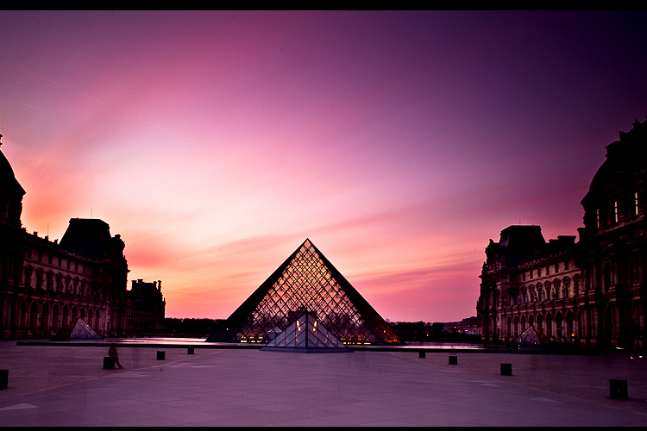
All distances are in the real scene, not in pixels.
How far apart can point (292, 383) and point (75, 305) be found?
6002 cm

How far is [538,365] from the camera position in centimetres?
1975

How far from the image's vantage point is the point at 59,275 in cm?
6046

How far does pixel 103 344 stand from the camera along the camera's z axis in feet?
107

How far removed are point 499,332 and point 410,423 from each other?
70.2m

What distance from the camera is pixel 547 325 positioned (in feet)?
194

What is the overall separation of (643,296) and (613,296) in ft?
10.7

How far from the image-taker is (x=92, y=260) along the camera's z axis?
71073 mm

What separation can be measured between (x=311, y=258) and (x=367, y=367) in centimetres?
2432

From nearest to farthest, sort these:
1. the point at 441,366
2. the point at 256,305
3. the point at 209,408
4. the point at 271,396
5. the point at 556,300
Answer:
1. the point at 209,408
2. the point at 271,396
3. the point at 441,366
4. the point at 256,305
5. the point at 556,300

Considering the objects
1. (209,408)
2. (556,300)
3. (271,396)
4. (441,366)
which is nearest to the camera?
(209,408)

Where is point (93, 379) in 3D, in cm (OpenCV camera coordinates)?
(-446, 319, 1117)

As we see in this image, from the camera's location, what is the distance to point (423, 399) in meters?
8.65

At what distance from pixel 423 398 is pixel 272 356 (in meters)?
13.9

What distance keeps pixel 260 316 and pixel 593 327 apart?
26520mm

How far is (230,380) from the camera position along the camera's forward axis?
11.3m

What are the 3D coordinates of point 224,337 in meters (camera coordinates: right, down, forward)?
(-6.57, 8.11, 38.60)

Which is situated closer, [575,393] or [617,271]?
[575,393]

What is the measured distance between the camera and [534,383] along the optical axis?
1226 cm

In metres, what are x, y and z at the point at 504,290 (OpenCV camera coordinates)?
(21.57, 8.93, 70.57)

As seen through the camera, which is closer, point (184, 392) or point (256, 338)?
point (184, 392)

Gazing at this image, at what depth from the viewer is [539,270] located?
6266 cm

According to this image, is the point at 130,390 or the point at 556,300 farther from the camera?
the point at 556,300
